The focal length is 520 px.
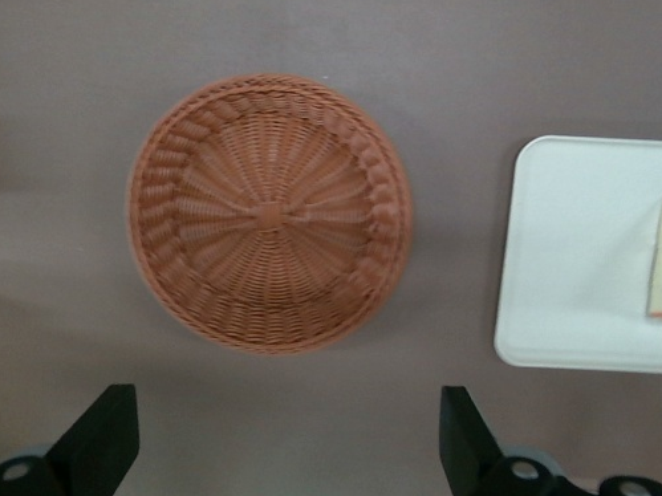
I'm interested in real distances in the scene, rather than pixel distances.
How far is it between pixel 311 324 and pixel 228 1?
354 millimetres

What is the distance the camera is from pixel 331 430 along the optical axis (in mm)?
642

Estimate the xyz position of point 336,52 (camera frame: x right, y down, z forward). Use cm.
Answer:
(0.6, -20.7, 53.6)

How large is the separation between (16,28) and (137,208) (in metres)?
0.239

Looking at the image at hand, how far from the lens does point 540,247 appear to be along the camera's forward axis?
578 millimetres

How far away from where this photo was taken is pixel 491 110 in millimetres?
546

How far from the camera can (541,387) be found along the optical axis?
0.621 m

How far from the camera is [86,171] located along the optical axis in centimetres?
57.4

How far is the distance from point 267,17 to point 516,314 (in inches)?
16.97

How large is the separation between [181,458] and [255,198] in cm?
35.0

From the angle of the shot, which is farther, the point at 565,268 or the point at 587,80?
the point at 565,268

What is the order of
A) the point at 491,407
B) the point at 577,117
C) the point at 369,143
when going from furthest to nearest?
the point at 491,407
the point at 577,117
the point at 369,143

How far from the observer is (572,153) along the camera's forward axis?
0.552 metres

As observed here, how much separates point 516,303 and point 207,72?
0.431 meters

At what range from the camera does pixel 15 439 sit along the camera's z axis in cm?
65.8

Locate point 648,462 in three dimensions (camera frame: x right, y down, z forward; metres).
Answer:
(0.391, 0.264, 0.640)

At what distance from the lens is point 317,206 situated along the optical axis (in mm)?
563

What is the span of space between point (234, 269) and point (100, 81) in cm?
25.2

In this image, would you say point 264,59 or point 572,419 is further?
point 572,419

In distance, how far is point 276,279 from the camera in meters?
0.584

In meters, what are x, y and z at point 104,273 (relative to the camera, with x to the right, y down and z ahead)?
(-0.266, 0.030, 0.603)

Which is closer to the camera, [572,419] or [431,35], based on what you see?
[431,35]

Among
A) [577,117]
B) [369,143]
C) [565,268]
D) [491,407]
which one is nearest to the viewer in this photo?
[369,143]
